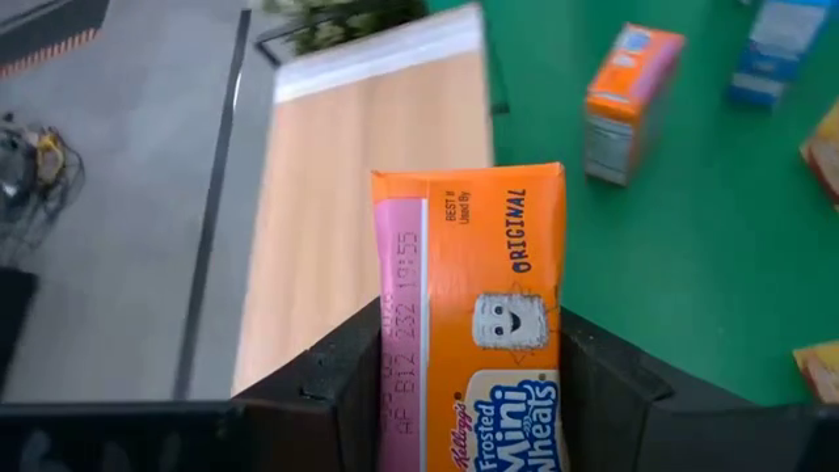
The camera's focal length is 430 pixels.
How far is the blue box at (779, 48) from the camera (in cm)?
31.9
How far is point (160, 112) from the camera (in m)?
2.109
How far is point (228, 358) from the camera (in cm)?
150.2
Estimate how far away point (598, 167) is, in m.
0.389
